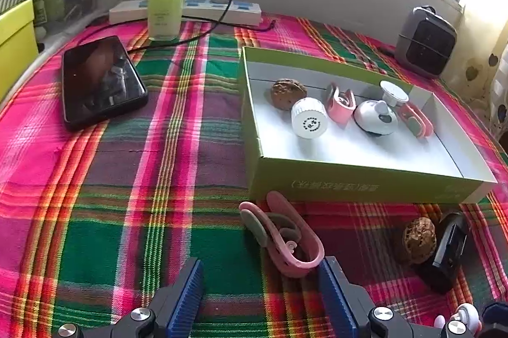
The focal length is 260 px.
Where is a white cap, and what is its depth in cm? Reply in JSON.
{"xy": [308, 115], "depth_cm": 17.9}
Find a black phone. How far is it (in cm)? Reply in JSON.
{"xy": [103, 86], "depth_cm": 18.4}
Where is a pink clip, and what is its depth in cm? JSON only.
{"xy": [341, 105], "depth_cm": 20.8}
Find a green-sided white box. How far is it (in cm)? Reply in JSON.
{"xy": [351, 165], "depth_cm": 13.5}
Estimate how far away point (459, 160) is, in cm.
22.7
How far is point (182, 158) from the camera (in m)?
0.165
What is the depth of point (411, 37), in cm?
35.4
